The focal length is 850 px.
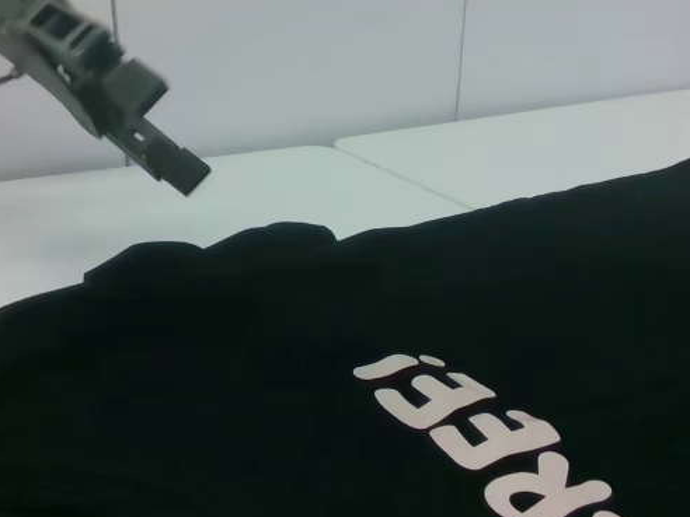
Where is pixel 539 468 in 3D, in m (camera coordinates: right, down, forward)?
(0.082, 0.089, 0.363)

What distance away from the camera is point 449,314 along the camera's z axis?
1.642 ft

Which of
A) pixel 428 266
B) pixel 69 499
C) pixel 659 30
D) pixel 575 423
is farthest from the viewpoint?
pixel 659 30

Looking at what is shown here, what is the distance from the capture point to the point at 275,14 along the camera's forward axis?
82.7cm

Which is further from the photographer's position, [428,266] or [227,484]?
[428,266]

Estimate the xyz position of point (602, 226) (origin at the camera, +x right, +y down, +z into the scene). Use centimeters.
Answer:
(19.1, -2.4, 64.3)

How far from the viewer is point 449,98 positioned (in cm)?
96.6

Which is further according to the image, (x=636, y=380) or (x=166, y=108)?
(x=166, y=108)

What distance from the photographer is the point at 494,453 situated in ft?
1.22

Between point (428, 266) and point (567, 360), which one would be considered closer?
point (567, 360)

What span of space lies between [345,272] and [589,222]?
21.6cm

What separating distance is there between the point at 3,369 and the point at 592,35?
83.5 centimetres

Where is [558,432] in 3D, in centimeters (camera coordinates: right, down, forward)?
(9.6, 7.9, 38.9)

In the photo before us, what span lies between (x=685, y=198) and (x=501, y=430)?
397mm

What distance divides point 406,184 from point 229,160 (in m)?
0.18

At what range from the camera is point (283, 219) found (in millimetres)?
662

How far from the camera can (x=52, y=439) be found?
37.2 centimetres

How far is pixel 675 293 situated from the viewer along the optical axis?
537 millimetres

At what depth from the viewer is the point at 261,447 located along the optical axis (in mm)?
373

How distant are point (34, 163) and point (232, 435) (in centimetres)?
47.7

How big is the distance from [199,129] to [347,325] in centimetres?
41.4

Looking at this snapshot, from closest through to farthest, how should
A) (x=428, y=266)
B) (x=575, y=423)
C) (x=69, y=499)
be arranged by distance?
1. (x=69, y=499)
2. (x=575, y=423)
3. (x=428, y=266)

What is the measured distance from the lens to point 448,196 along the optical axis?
2.370 ft
